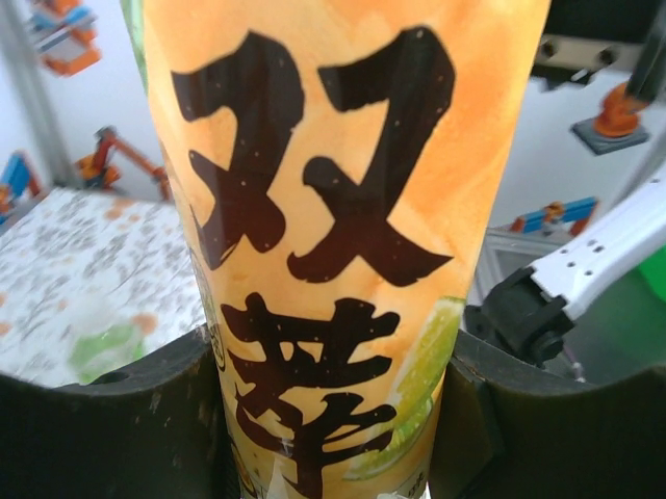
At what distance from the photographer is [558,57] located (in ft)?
0.514

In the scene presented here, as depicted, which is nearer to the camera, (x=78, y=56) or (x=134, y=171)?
(x=78, y=56)

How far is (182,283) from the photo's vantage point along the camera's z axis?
0.588 m

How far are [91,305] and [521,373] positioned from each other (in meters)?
0.586

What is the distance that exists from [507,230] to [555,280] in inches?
14.57

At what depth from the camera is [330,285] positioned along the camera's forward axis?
6.2cm

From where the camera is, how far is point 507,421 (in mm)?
65

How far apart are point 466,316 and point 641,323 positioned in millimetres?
296

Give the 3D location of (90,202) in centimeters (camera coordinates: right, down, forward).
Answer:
(-41.8, -8.4, 70.6)

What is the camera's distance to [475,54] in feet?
0.160

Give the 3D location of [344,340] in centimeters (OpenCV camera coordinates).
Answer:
(0.3, 1.5, 6.8)

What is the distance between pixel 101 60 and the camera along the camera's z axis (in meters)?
0.643

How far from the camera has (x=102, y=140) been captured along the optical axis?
0.736 metres

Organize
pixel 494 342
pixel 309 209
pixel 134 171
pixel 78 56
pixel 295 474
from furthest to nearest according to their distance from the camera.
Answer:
pixel 134 171, pixel 78 56, pixel 494 342, pixel 295 474, pixel 309 209

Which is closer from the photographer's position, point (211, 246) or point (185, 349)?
point (211, 246)

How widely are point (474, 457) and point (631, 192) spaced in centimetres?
78.0

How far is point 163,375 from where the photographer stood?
74mm

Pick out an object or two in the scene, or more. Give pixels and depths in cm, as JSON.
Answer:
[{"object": "orange label", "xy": [343, 207], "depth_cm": 5.6}]
